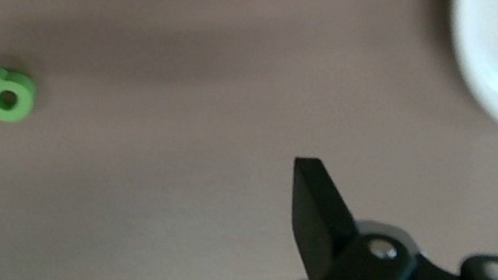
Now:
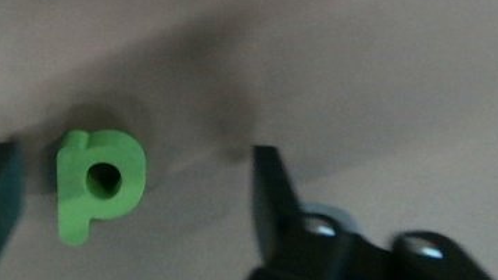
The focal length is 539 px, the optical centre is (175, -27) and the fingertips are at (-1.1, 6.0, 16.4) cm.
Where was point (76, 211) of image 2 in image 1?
out of view
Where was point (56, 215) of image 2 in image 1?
out of view
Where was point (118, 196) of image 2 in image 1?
[14, 110]
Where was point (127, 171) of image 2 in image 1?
[23, 98]
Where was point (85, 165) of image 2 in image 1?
out of view
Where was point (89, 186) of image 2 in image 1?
out of view
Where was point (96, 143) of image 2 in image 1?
[10, 79]
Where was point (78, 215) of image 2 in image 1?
out of view
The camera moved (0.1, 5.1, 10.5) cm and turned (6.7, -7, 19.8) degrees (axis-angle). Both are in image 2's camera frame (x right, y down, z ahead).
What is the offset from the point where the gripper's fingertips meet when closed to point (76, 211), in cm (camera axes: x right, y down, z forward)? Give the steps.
In image 1: out of view, so can't triangulate
Estimated depth ≈ 14.8 cm
Right of the camera = (x − centre x) × depth / focal length = (76 − 175) × 14.8 / 539 = -2.7 cm
Down from the camera = (y − centre y) × depth / focal length = (211 − (-27)) × 14.8 / 539 = 6.5 cm
From the fingertips = (right, down, depth) − fingertips = (-2.7, 6.5, 14.8) − (-1.1, 6.0, 16.4) = (-1.6, 0.5, -1.6) cm
Is that point where the fingertips would close? yes
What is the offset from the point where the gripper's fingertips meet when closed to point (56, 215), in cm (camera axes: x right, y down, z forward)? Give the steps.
In image 1: out of view, so can't triangulate
Estimated depth ≈ 15.9 cm
Right of the camera = (x − centre x) × depth / focal length = (56 − 175) × 15.9 / 539 = -3.5 cm
Down from the camera = (y − centre y) × depth / focal length = (215 − (-27)) × 15.9 / 539 = 7.1 cm
From the fingertips = (right, down, depth) − fingertips = (-3.5, 7.1, 15.9) − (-1.1, 6.0, 16.4) = (-2.4, 1.1, -0.5) cm
Is that point where the fingertips would close? maybe
